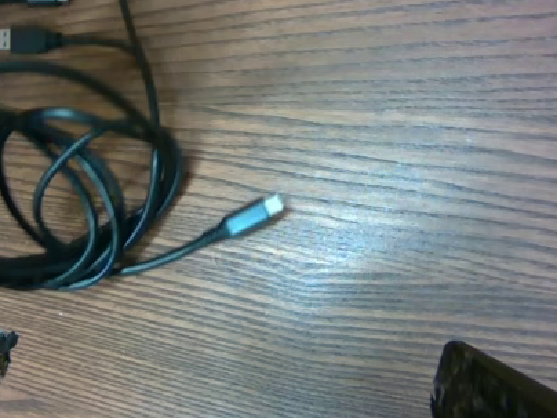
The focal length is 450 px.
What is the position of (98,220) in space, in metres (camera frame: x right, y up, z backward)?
(-0.096, -0.006, -0.228)

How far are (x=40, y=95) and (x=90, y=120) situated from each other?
70mm

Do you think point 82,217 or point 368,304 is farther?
point 82,217

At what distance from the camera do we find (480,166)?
0.201 metres

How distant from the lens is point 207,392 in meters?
0.208

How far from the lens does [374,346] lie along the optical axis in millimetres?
199

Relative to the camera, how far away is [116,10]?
24.5 centimetres

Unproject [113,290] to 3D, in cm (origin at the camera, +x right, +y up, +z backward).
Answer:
(-8.5, -4.2, -22.3)

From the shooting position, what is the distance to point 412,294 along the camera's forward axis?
7.82 inches

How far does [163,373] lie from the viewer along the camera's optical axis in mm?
213

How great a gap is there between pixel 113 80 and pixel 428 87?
0.162 m

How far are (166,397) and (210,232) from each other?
8.2cm

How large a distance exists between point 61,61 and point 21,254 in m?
0.115

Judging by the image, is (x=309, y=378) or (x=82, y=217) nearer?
(x=309, y=378)

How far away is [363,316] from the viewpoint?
0.201 metres

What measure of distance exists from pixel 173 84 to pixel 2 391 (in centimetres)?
19.0

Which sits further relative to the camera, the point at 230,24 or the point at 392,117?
the point at 230,24

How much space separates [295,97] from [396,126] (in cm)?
4.9

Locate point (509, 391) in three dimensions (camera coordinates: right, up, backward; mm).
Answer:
(38, -30, -80)

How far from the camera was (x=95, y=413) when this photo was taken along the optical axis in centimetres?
21.6

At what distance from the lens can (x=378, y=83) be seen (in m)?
0.213
